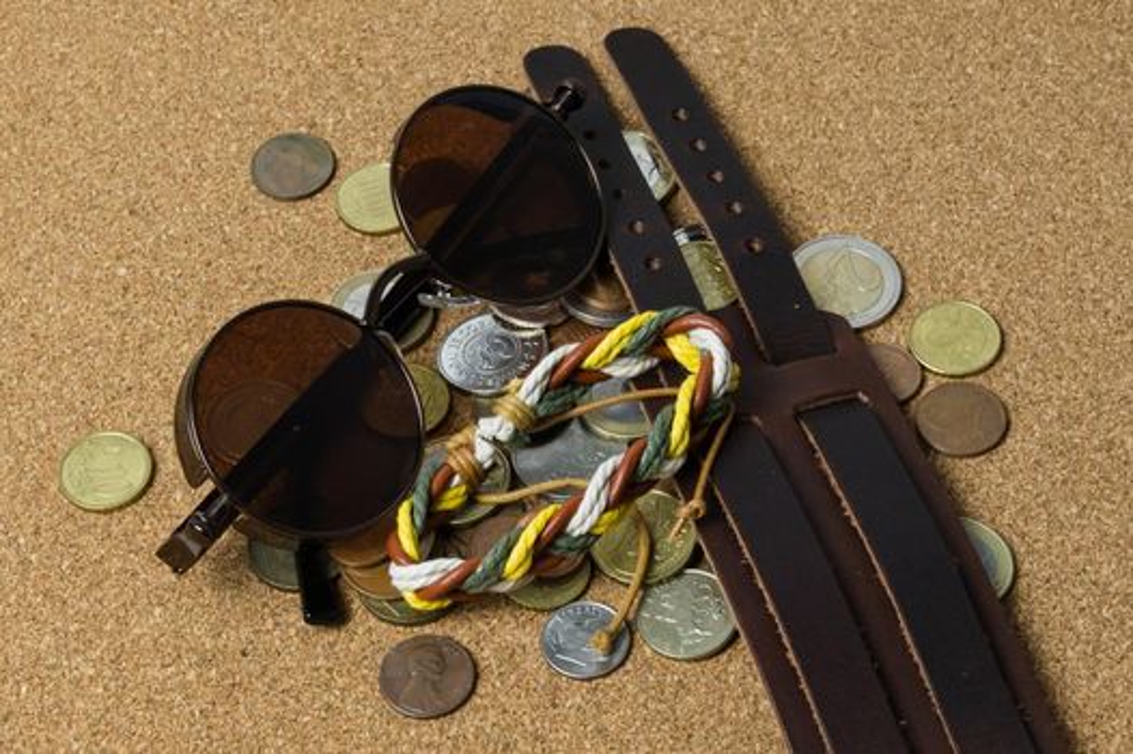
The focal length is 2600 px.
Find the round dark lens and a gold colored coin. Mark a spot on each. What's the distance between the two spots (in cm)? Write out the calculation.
Round dark lens: at (304, 419), depth ≈ 54.2 cm
Gold colored coin: at (660, 531), depth ≈ 55.7 cm
Difference in the image plane ≈ 7.9 cm
Depth difference = 55.7 - 54.2 = 1.5 cm
Straight-line distance = √(difference in the image plane² + depth difference²) = √(7.9² + 1.5²) = 8.0 cm
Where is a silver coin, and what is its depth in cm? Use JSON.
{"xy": [563, 457], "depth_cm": 56.8}
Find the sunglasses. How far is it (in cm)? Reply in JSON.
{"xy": [343, 371], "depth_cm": 55.0}
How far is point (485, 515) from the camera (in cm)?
55.9
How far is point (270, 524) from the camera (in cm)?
53.0
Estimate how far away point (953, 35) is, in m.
0.65
